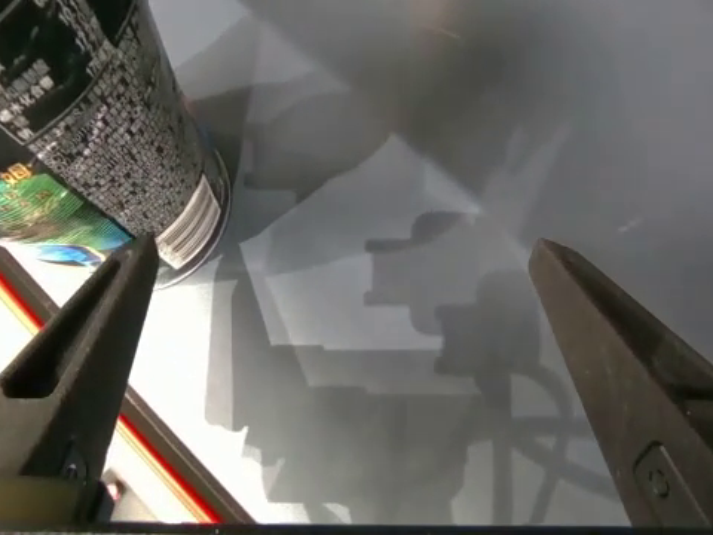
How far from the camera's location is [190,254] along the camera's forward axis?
0.163 metres

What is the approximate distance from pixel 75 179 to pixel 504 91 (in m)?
0.176

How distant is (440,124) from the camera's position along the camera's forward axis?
0.665 ft

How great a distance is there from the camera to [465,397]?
0.584ft

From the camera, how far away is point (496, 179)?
0.656 feet

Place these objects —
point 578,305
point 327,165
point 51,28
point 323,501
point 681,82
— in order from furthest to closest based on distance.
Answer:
1. point 681,82
2. point 327,165
3. point 323,501
4. point 578,305
5. point 51,28

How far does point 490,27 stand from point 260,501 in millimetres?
215

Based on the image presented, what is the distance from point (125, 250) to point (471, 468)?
0.136 metres

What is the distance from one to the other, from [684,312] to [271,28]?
0.201m

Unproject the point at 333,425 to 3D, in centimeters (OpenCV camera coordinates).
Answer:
(-0.8, 5.6, 17.0)

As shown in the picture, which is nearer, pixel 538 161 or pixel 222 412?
pixel 222 412

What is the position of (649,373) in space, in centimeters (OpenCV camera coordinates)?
(4.7, 1.7, 8.2)

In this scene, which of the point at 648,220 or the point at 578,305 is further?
the point at 648,220

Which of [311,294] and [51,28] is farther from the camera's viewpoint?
[311,294]

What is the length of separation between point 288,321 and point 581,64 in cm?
17.0

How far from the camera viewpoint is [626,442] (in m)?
0.088

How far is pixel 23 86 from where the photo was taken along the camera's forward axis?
0.071m

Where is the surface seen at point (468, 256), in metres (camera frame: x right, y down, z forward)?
(0.042, -0.004, 0.191)

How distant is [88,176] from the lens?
9.8cm

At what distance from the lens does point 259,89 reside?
196 millimetres

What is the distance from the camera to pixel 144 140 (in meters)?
0.107

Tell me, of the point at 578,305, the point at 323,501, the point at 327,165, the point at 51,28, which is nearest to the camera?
the point at 51,28
